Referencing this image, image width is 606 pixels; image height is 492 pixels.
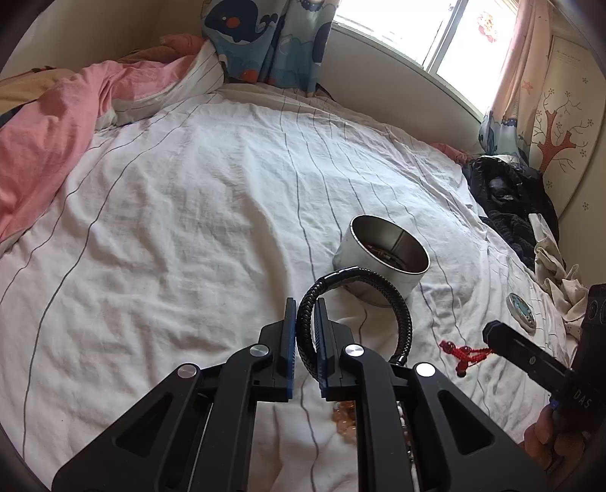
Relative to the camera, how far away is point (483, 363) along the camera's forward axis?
0.20 meters

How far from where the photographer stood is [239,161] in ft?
1.01

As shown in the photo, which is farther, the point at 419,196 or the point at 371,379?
the point at 419,196

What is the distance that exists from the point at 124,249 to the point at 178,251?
0.173 feet

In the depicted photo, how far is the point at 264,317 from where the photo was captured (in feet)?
0.55

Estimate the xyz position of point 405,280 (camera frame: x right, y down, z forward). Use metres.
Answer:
(0.099, 0.032, 0.205)

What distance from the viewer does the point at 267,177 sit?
31.5 cm

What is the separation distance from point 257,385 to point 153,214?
0.644ft

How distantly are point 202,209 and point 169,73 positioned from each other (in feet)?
1.53

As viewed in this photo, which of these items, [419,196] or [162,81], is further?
[419,196]

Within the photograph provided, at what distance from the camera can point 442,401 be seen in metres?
0.05

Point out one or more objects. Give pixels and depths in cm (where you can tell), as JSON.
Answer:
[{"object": "striped bedsheet", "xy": [189, 211], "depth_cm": 21.3}, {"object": "black braided bracelet", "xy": [378, 298]}]

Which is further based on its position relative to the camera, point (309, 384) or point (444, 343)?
point (444, 343)

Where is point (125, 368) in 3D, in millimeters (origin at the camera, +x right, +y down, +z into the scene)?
(-108, 75, 99)

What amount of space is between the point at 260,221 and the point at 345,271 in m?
0.12

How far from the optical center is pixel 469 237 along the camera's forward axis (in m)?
0.46

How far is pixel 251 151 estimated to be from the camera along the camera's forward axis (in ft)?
1.20

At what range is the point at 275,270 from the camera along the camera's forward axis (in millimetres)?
198
